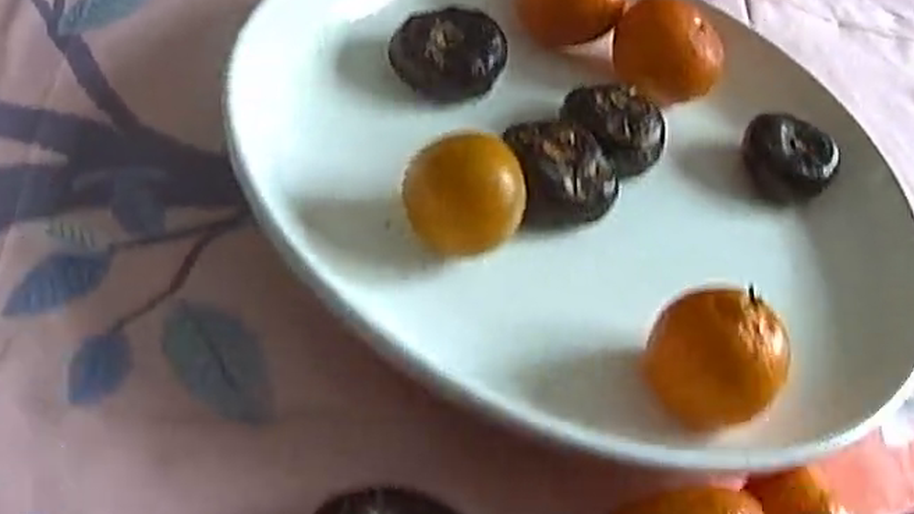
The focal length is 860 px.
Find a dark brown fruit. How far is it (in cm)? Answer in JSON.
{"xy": [622, 116], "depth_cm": 29.0}
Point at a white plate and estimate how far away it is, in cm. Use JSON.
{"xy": [537, 330], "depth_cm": 24.8}
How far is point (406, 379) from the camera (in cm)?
23.4
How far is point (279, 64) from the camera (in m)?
0.28
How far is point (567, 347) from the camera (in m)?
0.25
